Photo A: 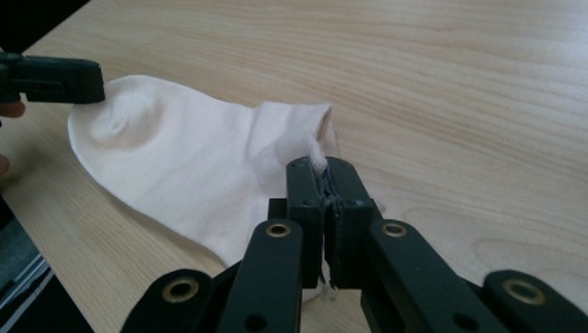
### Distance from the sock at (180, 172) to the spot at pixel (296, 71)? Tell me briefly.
Around 10.6 centimeters.

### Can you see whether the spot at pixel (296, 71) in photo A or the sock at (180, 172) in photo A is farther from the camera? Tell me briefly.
the spot at pixel (296, 71) in photo A

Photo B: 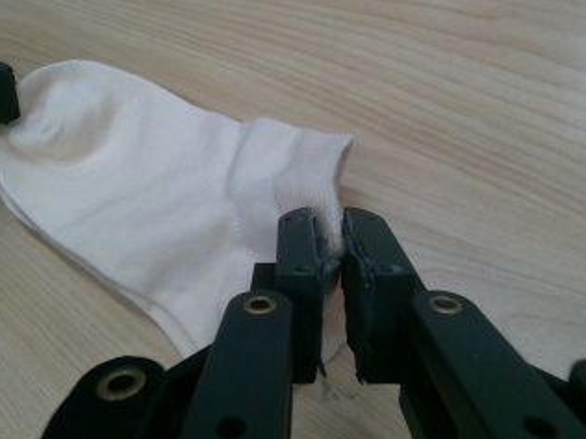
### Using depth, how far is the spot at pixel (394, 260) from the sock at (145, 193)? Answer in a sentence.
That's roughly 12.3 centimeters.

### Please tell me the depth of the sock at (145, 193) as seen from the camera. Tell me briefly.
16.8 centimeters.

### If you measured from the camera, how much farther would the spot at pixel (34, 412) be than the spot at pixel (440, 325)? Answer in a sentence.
It's 7.8 centimeters deeper.

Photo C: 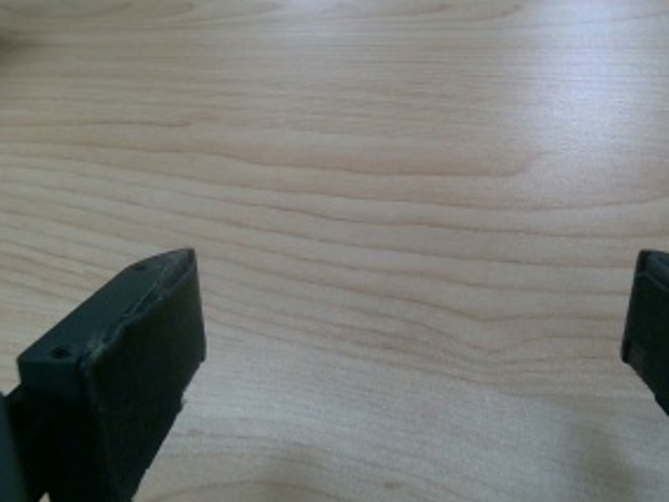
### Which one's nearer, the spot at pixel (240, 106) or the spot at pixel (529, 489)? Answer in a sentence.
The spot at pixel (529, 489) is nearer.

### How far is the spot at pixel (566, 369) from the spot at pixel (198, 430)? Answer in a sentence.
That's roughly 8.9 centimeters.

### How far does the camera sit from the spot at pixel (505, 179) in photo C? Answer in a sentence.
The depth is 15.8 centimeters.

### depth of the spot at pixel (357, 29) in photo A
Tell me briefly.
Looks like 21.8 centimeters.

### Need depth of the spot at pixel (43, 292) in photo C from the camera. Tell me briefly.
Maybe 16.4 centimeters.

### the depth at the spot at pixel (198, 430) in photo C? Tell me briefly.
12.6 centimeters.

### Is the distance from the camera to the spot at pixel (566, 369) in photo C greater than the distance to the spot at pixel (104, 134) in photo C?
nope

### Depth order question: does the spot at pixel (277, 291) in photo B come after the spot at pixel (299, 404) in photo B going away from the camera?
nope

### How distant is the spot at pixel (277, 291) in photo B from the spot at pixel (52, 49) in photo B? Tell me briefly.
~25.6 centimeters

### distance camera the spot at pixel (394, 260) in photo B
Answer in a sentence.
It's roughly 7.8 centimeters from the lens.

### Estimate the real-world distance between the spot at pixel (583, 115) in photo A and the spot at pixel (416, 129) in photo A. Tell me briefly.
About 7.1 centimeters apart.

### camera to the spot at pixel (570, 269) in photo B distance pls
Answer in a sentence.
It's about 12.6 centimeters away.

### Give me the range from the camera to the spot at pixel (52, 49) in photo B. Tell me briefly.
24.9 centimeters.

